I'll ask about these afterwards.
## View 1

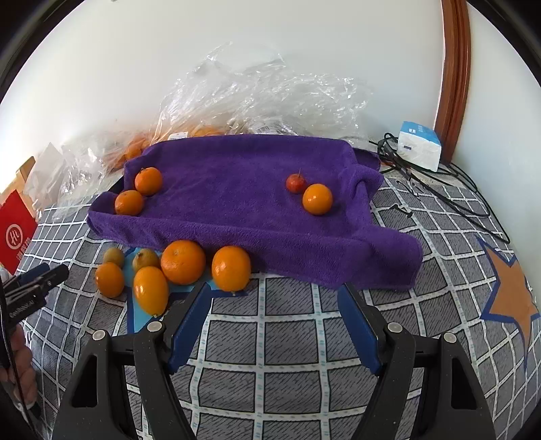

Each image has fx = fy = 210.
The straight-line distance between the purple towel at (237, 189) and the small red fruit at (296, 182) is 7.3 cm.
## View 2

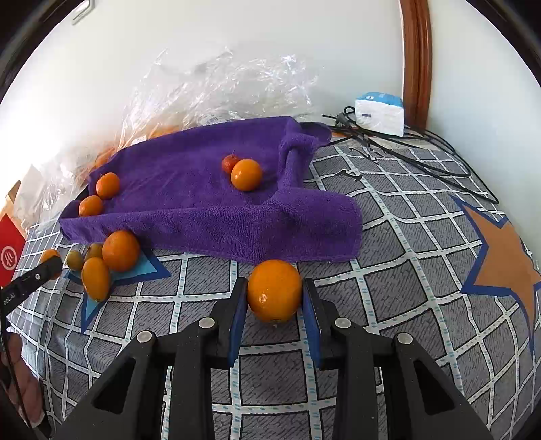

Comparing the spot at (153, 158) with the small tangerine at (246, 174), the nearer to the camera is the small tangerine at (246, 174).
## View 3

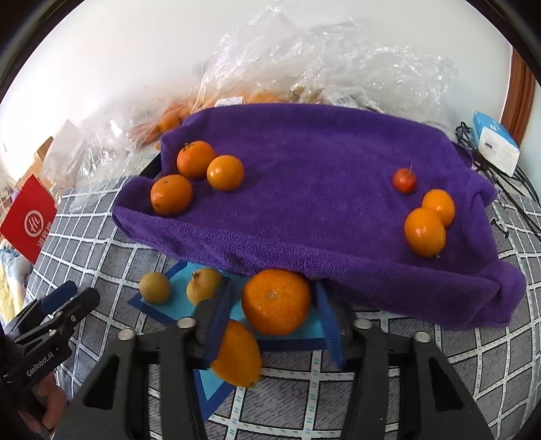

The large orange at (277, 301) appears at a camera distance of 10.1 cm.
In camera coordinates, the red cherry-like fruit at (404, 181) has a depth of 15.2 cm.
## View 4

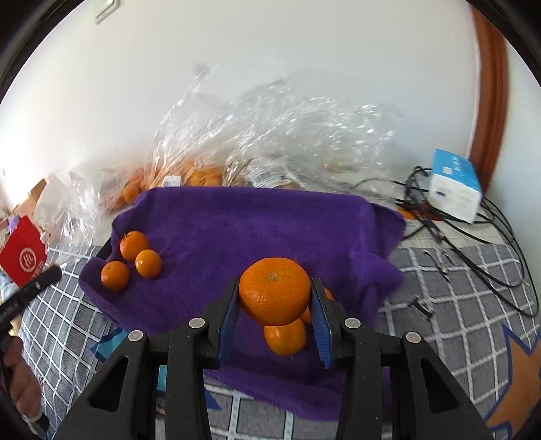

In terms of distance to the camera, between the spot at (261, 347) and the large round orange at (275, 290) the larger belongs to the spot at (261, 347).
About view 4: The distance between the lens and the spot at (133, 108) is 32.7 cm.
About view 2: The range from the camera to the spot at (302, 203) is 13.3 cm.
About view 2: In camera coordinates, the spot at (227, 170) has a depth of 22.3 cm.
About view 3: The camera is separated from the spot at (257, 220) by 16.3 cm.
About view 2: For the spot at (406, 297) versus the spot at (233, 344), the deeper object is the spot at (406, 297).
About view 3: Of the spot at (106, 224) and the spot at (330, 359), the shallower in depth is the spot at (330, 359).
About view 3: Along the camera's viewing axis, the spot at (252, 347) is 9.7 cm out.
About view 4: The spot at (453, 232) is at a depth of 20.9 cm.
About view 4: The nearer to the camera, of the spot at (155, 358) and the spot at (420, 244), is the spot at (155, 358).
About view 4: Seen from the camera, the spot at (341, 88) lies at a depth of 28.2 cm.
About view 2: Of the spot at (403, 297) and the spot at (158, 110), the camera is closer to the spot at (403, 297).
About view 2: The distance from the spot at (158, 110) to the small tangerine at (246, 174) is 33.3 cm.
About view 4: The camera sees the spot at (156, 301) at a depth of 19.0 cm.
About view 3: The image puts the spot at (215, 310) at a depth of 8.3 cm.
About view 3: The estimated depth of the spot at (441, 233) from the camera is 10.9 cm.
